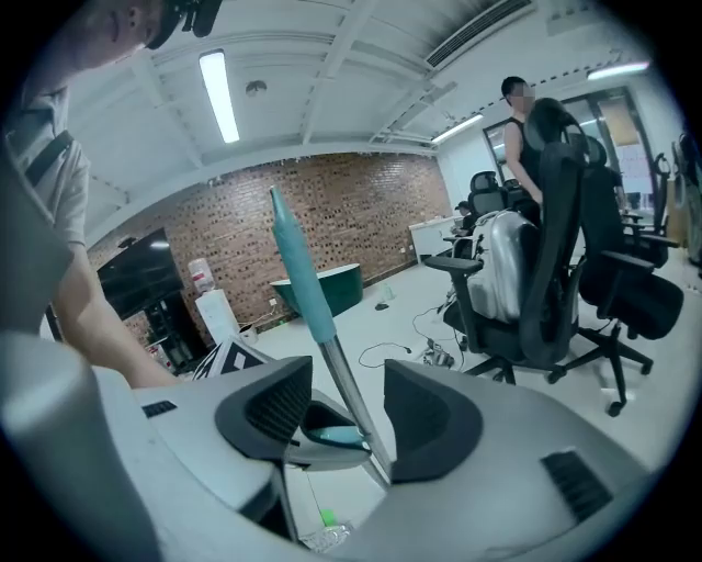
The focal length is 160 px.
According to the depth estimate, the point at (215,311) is 1.74 metres from the camera.
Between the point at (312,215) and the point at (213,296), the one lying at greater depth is the point at (312,215).
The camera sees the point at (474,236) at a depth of 0.58 metres.
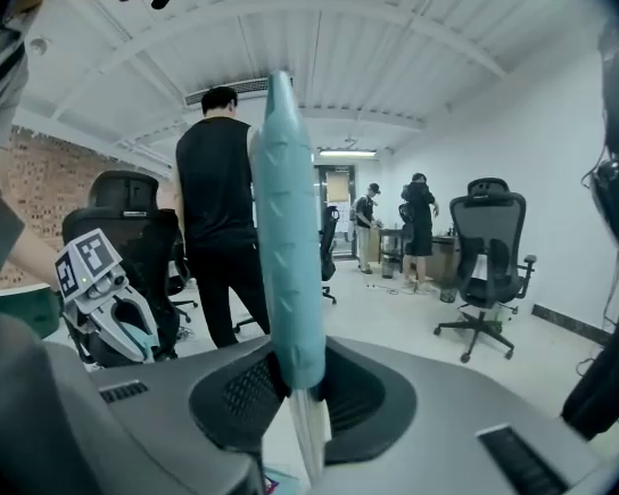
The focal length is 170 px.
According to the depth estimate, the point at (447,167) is 2.17 metres from the camera.
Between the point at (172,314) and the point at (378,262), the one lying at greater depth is the point at (378,262).
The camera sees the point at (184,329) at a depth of 1.34 metres.
